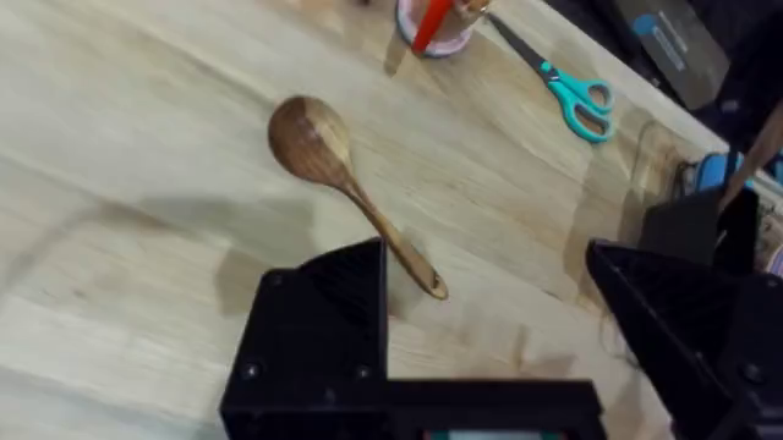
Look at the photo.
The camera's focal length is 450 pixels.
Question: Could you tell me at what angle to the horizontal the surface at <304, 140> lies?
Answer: 3 deg

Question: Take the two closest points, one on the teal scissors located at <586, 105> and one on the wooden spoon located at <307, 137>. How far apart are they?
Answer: 24 centimeters

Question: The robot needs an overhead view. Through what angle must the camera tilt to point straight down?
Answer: 23 deg

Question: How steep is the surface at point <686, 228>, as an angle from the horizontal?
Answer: 78 deg

